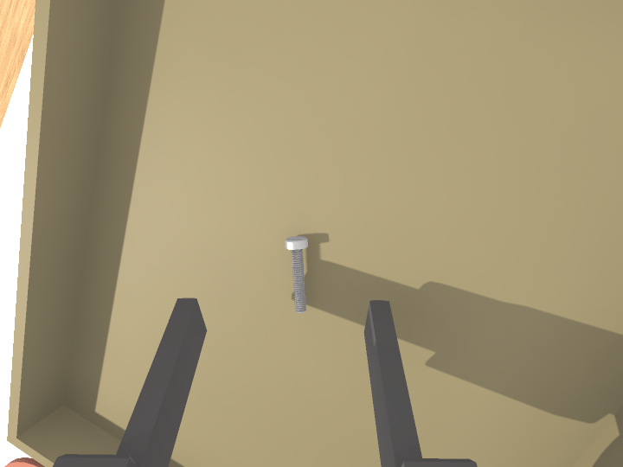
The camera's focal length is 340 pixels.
Q1. Checking: how far is the tray near <388, 195> from my camera right now? Use metres. Format: JSON
A1. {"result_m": 0.132}

Q2. Need depth of the bolt near <298, 270> from the camera. Use metres. Format: JSON
A2. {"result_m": 0.142}

Q3. How far is the point at <357, 433> from where the picture was taken? Use metres. Format: JSON
A3. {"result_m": 0.159}

Q4. Looking at this photo, what's the depth of the point at <122, 362>? Use metres. Format: JSON
A4. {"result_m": 0.194}

Q5. What's the camera's distance to the point at <219, 351>? Use metres. Format: JSON
A5. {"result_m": 0.172}

